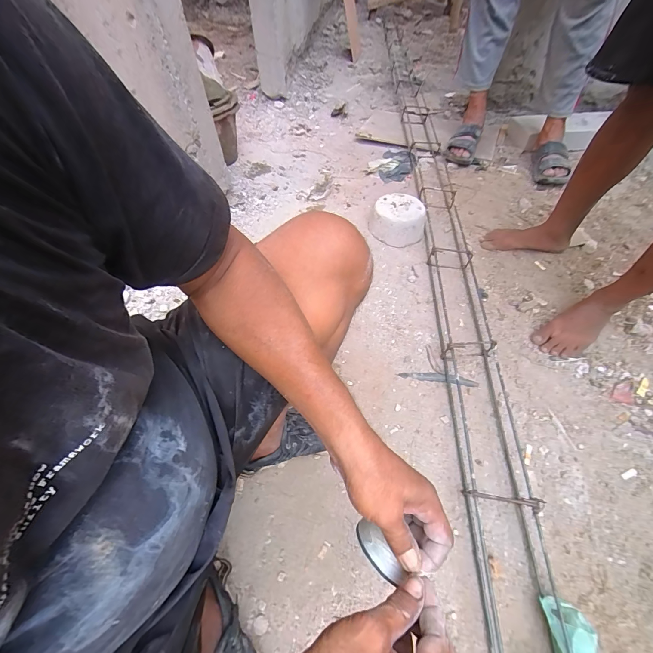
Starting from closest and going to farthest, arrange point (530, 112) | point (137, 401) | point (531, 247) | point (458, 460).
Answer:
point (137, 401), point (458, 460), point (531, 247), point (530, 112)

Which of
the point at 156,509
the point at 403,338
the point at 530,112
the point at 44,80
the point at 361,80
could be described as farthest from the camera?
the point at 361,80

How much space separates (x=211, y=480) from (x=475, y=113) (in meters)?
1.591

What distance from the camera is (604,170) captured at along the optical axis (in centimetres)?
76.8

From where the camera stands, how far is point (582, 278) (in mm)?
915

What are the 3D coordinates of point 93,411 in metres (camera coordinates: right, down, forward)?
(-0.140, 0.051, 0.189)

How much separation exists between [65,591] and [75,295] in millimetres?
204

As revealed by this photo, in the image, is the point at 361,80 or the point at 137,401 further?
the point at 361,80

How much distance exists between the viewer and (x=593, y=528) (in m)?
0.580

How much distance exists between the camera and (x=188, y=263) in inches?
10.65

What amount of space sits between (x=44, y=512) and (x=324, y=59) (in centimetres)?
239.4

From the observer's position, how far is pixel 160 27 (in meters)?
0.724

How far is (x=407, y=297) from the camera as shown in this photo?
890mm

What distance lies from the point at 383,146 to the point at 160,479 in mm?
1520

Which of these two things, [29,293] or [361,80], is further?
[361,80]

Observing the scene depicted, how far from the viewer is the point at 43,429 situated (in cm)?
17.5

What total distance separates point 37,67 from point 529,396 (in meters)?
0.877

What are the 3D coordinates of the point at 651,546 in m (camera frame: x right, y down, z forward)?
(0.580, 0.393, 0.563)

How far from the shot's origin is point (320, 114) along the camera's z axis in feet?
5.340

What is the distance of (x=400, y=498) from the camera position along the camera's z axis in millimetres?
288

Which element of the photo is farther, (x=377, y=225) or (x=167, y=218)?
(x=377, y=225)

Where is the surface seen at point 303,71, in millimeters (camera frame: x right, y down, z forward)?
(-131, -1423, 1759)

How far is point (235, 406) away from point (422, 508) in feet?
0.795
